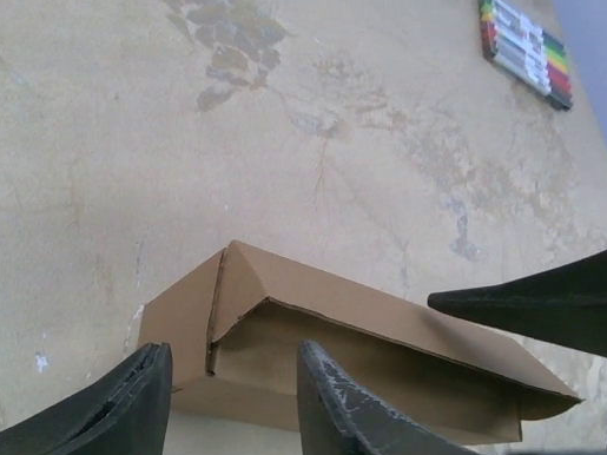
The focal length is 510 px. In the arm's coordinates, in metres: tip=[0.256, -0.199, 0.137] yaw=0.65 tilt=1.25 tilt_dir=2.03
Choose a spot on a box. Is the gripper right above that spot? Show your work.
Box: at (256, 303)
Going straight down, the gripper lands at: (114, 396)
Error right in the picture ~ 0.013 m
Error up in the picture ~ 0.019 m
Picture right, in the arm's axes = (cos(yaw), sin(yaw)) = (cos(0.65), sin(0.65)) = (0.796, 0.605)
Picture up, in the arm's axes = (-sin(yaw), cos(yaw)) = (-0.605, 0.796)
Move = error right * picture right + error up * picture up = 0.013 * (0.796, 0.605) + 0.019 * (-0.605, 0.796) = (-0.001, 0.023) m
Goal = tip + move = (0.256, -0.199) + (-0.001, 0.023) = (0.255, -0.176) m
Distance to move = sqrt((-0.001)**2 + 0.023**2) = 0.023 m
Lined up (within 0.02 m)? 0.023 >= 0.02, so no
